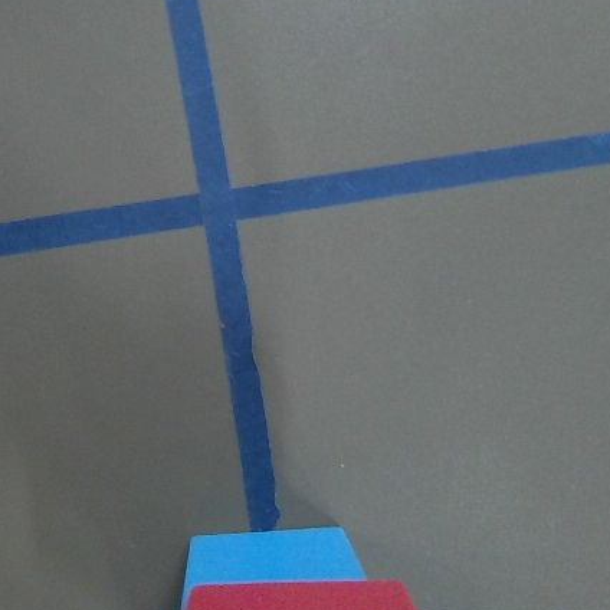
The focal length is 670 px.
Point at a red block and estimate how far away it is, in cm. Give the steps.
Pixel: (307, 603)
Edges: (189, 604), (412, 604)
Span in pixels = 412 - 189 = 223 px
Physical span ~ 4.5 cm
Depth = focal length * physical span / span in pixels = 670 * 4.5 / 223 = 13.5 cm
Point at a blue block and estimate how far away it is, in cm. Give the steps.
Pixel: (311, 553)
Edges: (185, 574), (351, 545)
Span in pixels = sqrt((351 - 185)**2 + (574 - 545)**2) = 169 px
Physical span ~ 4.8 cm
Depth = focal length * physical span / span in pixels = 670 * 4.8 / 169 = 19.0 cm
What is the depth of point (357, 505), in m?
0.210
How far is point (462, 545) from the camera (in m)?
0.212
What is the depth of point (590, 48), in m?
0.211
